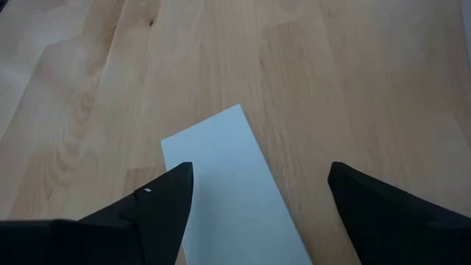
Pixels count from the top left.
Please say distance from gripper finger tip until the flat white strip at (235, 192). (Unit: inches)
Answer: 0.7 inches
